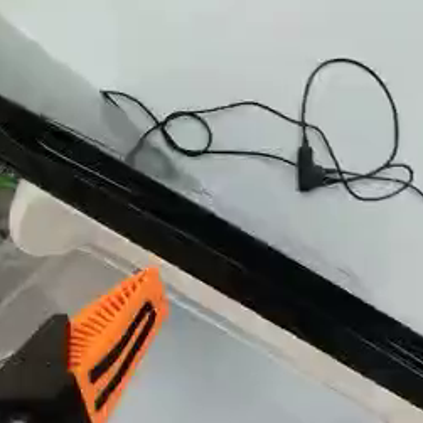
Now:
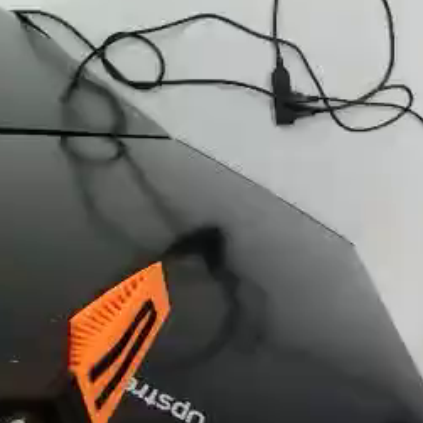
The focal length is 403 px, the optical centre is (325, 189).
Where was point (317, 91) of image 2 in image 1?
[334, 166]
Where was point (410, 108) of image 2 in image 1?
[410, 183]
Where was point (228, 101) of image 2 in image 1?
[259, 169]
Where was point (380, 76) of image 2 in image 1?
[386, 157]
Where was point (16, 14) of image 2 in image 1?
[100, 92]
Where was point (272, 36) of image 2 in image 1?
[300, 121]
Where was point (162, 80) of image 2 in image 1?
[208, 149]
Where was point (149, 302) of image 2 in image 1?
on the gripper
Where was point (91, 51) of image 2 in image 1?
[155, 124]
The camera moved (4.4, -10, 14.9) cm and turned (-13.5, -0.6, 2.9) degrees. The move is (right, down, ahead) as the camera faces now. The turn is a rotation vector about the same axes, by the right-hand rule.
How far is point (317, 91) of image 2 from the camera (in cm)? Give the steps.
In image 1: (334, 166)
Lens distortion: small
Without the rotation = (334, 166) rotated by (13.5, 0.6, -2.9) degrees = (335, 67)
Parallax in y = 67 - 91 = -24 px
Pixels from centre = 67 - 189 = -122 px
Depth = (focal length * move down - pixels from centre * move ahead) / parallax = (403 * (-10) - (-122) * 14.9) / (-24) = (-4030 - (-1817.8)) / (-24) = -2212.2 / (-24) = 92.2 cm
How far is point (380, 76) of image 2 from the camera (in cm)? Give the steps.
In image 1: (386, 157)
Lens distortion: small
Without the rotation = (386, 157) rotated by (13.5, 0.6, -2.9) degrees = (389, 54)
Parallax in y = 54 - 76 = -22 px
Pixels from centre = 54 - 189 = -135 px
Depth = (focal length * move down - pixels from centre * move ahead) / parallax = (403 * (-10) - (-135) * 14.9) / (-22) = (-4030 - (-2011.5)) / (-22) = -2018.5 / (-22) = 91.8 cm
